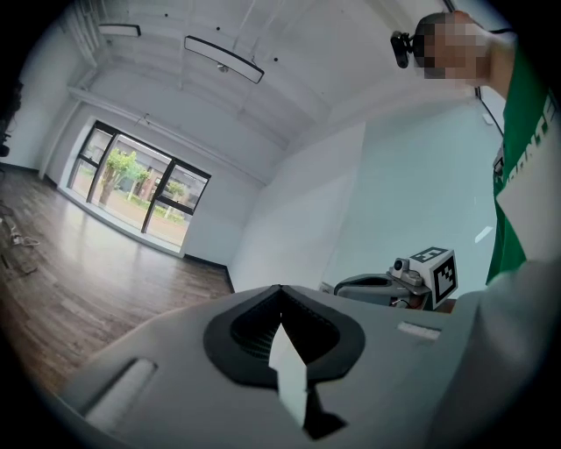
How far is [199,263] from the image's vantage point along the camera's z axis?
251.2cm

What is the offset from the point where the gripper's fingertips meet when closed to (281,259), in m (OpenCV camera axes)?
(0.006, 0.339, 1.187)

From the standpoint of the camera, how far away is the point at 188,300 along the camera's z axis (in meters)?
1.361

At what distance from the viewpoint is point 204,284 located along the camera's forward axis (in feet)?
6.245

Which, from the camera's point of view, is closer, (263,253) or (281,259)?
(281,259)

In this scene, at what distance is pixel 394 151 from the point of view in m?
0.675

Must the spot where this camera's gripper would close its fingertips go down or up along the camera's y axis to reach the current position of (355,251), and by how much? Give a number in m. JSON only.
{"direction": "down", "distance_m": 0.129}

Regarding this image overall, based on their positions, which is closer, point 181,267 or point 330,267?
point 330,267

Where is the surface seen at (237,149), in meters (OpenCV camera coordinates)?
(-0.939, -1.539, 2.590)

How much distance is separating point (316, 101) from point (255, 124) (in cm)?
146.4

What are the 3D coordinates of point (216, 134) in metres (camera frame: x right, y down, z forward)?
(-1.340, -1.814, 2.344)

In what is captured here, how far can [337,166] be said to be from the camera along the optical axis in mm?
1159

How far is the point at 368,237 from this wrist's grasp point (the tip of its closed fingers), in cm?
75.2

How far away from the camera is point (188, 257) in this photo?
2.415 metres

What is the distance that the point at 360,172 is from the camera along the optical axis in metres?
0.896

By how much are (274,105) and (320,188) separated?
93.71 inches

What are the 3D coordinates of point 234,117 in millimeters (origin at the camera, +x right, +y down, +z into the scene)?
(-1041, -2346, 2455)

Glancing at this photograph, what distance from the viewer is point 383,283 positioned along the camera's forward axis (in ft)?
0.584

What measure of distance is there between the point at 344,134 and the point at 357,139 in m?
0.281

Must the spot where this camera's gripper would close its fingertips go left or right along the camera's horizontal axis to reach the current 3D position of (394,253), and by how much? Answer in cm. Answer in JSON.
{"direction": "right", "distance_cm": 54.7}

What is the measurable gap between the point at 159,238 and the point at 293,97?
3874 mm

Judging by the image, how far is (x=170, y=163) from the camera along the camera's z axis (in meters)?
2.238

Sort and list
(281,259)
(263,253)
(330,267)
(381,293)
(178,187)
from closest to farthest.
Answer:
(381,293), (330,267), (281,259), (263,253), (178,187)

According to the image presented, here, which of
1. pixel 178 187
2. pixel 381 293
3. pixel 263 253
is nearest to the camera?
pixel 381 293

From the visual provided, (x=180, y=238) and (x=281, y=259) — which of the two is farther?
(x=180, y=238)

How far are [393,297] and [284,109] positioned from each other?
128.84 inches

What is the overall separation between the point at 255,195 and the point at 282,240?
1.844 meters
